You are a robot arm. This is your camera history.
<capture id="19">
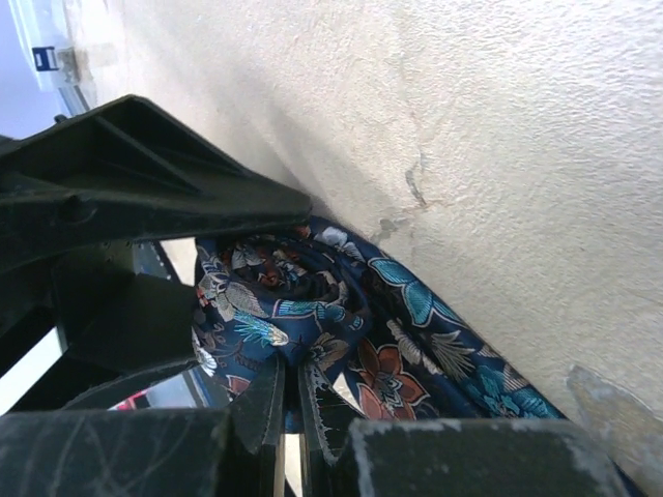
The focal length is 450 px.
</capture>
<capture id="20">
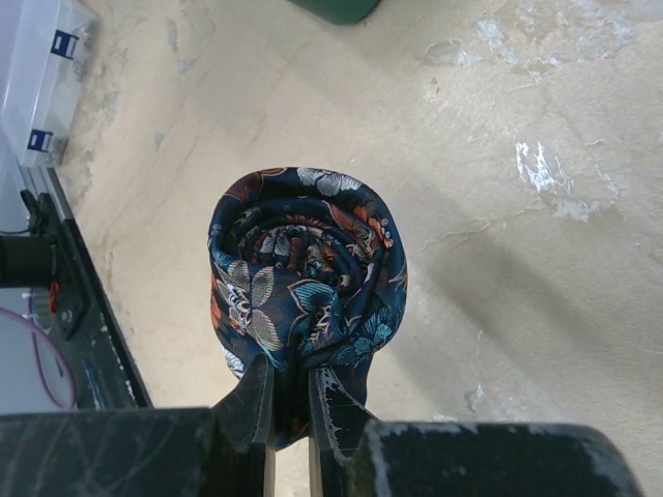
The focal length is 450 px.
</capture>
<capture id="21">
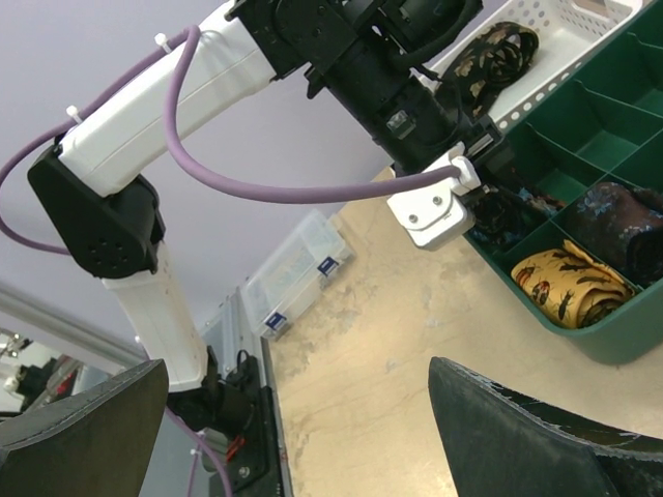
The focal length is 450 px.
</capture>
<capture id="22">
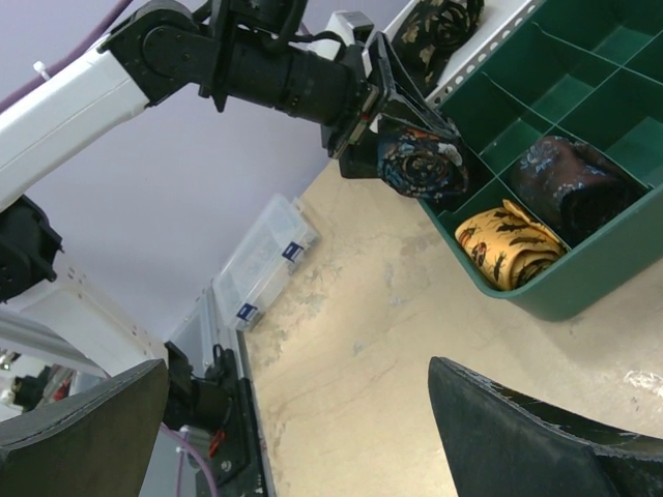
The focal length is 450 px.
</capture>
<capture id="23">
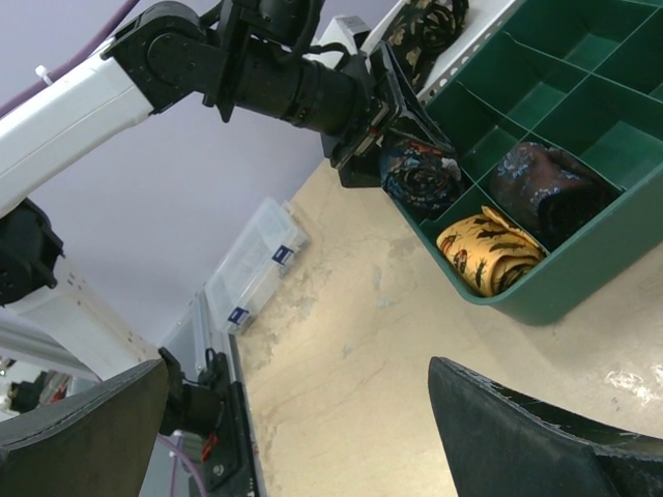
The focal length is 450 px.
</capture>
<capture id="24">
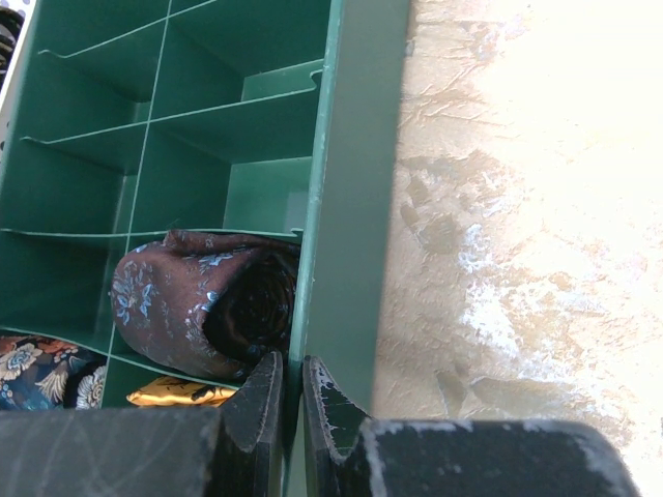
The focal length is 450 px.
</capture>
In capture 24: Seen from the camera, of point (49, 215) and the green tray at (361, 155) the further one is point (49, 215).
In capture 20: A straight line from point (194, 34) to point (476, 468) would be 41.7 cm long.
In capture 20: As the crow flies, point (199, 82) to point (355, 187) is 26.8 cm.
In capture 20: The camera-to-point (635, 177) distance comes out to 18.5 cm.
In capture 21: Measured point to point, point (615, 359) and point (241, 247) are 62.1 cm apart.
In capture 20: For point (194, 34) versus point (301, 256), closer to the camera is point (301, 256).
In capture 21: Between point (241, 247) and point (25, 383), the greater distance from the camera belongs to point (25, 383).
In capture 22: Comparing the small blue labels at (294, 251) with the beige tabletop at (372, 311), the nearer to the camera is the beige tabletop.
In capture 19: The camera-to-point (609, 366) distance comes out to 10.1 cm.
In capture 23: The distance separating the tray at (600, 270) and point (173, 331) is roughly 78.0 cm.
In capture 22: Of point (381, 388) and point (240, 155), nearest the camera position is point (381, 388).
